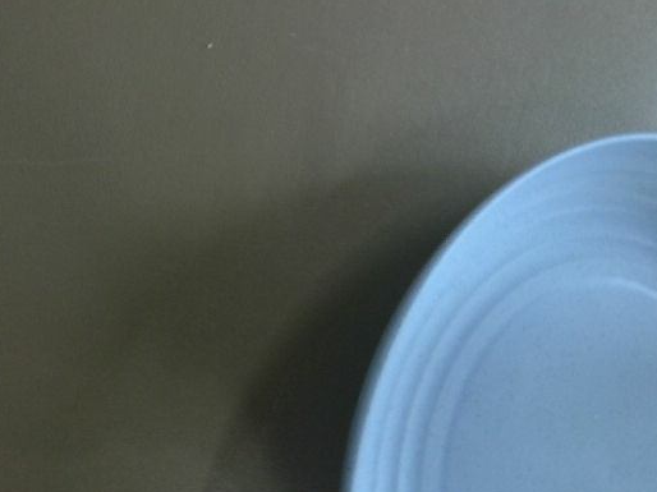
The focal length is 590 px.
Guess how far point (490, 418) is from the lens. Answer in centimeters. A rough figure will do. 20 cm
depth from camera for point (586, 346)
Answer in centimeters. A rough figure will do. 21 cm
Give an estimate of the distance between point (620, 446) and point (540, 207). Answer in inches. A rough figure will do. 4 in
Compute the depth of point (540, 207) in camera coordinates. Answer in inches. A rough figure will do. 8 in
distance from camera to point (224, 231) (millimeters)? 176 mm
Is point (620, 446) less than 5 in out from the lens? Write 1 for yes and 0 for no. 0
